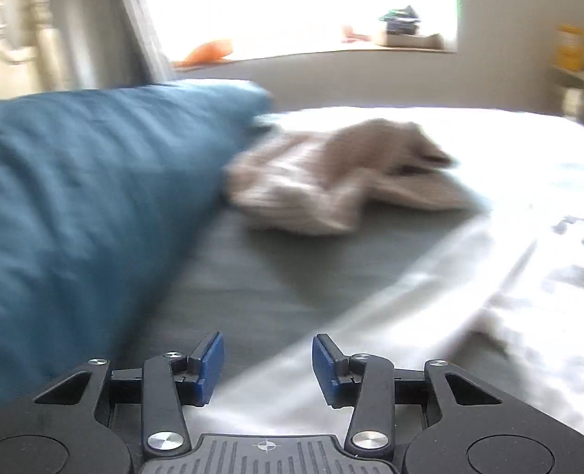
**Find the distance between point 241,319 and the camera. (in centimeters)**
Somewhere near 37 cm.

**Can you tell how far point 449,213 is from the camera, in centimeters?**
It's about 51 cm away.

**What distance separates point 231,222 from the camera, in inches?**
I'd say 21 in.

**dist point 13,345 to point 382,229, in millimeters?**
~462 mm

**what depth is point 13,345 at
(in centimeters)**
Maybe 18 cm.

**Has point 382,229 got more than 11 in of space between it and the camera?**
Yep

